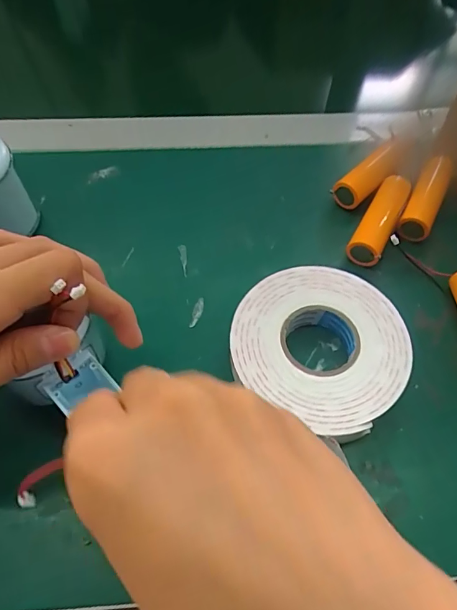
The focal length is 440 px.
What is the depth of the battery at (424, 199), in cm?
30.9
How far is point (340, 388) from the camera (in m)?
0.241
